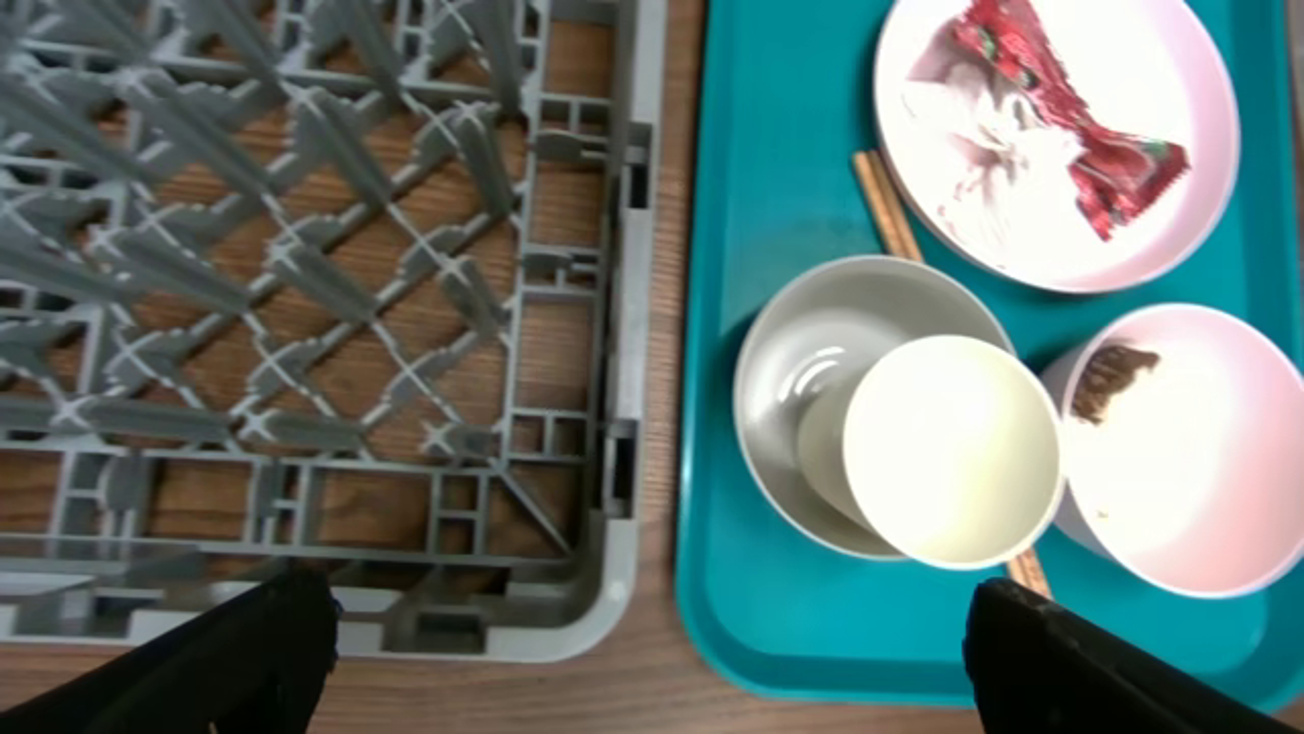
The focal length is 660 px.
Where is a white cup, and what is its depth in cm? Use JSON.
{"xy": [930, 435], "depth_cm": 21.9}
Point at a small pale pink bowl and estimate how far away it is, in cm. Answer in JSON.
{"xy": [1233, 547], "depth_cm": 28.6}
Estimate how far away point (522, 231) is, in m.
0.288
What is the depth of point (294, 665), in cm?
8.5
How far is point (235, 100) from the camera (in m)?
0.283
